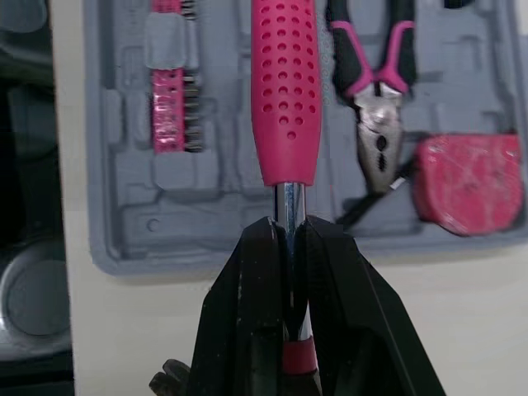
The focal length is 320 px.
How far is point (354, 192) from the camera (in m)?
0.173
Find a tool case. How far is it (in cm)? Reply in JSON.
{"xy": [169, 210], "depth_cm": 17.7}
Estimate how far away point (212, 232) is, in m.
0.179
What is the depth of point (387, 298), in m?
0.063
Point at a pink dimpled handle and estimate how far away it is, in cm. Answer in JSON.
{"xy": [285, 54], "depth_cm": 10.1}
